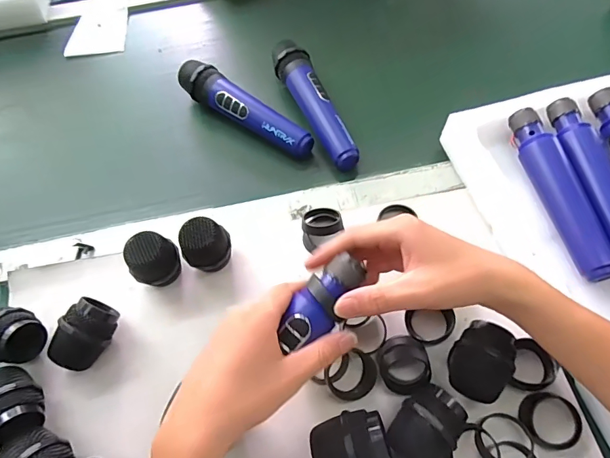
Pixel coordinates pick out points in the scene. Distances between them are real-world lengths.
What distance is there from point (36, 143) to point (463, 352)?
57.3cm

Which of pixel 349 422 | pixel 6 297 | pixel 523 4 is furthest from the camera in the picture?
pixel 523 4

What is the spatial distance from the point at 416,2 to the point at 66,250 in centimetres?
60.6

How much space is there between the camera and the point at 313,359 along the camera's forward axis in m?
0.296

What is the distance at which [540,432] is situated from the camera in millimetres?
344

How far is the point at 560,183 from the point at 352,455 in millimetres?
320

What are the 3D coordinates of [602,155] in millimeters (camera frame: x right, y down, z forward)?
(300, -74, 422)

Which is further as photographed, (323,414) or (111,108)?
(111,108)

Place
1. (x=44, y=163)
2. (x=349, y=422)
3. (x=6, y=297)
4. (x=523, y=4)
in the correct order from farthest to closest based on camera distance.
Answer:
1. (x=523, y=4)
2. (x=44, y=163)
3. (x=6, y=297)
4. (x=349, y=422)

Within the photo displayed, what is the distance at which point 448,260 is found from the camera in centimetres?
30.2

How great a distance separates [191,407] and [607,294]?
0.370m

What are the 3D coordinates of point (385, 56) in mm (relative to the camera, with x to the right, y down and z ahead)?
(123, -263, 641)

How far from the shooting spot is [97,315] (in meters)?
0.377

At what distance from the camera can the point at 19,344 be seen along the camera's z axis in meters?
0.376

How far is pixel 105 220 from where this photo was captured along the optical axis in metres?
0.494

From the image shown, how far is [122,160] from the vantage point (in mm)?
541

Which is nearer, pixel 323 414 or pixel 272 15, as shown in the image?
pixel 323 414

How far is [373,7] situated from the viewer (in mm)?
658

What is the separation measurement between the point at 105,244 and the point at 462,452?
0.412 meters

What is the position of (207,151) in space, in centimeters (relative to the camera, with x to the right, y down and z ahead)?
(-12.8, -10.2, 55.2)

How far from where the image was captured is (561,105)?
0.459 m

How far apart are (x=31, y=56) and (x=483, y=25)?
68.0cm
